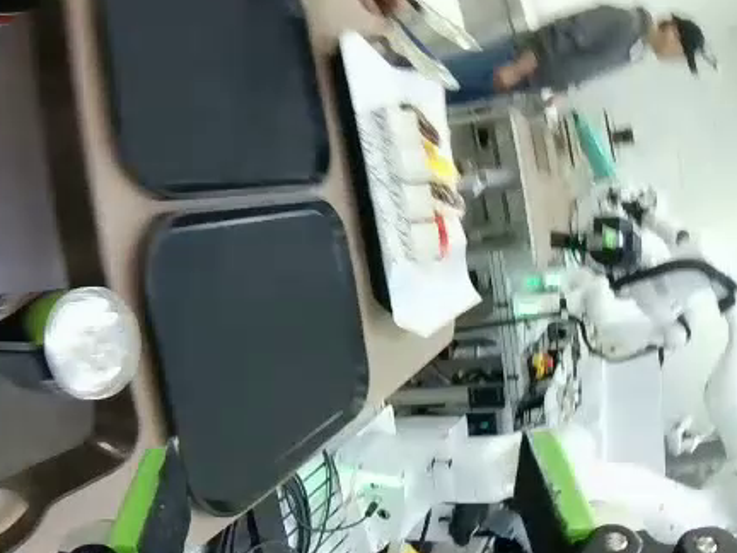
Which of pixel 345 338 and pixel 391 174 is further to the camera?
pixel 391 174

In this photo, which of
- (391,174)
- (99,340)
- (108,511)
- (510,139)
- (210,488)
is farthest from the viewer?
(510,139)

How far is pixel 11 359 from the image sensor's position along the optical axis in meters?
0.251

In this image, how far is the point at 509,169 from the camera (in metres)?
2.630

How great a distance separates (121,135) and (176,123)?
0.071 metres

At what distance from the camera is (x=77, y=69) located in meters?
0.392

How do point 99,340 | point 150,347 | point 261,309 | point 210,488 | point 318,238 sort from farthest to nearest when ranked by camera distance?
point 318,238, point 261,309, point 210,488, point 150,347, point 99,340

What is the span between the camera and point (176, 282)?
1.582ft

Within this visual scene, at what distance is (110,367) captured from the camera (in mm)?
267

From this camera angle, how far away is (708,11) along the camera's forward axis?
344.5 cm

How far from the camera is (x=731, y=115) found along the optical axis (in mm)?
3516

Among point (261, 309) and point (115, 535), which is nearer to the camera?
point (115, 535)

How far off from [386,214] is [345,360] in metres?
0.195

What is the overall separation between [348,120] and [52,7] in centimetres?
46.0

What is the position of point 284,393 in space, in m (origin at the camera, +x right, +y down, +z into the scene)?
(-0.083, 0.116, 0.602)

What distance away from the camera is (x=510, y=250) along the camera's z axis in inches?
106.83

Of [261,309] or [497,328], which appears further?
[497,328]

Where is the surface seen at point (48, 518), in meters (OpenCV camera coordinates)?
(-0.200, 0.156, 0.337)

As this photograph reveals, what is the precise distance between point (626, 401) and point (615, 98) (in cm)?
207.4

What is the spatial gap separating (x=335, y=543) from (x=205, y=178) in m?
0.679

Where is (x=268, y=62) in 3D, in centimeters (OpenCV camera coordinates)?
(-10.6, -23.1, 63.6)

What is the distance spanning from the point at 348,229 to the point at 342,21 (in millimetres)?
305

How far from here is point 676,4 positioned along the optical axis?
3.540 metres
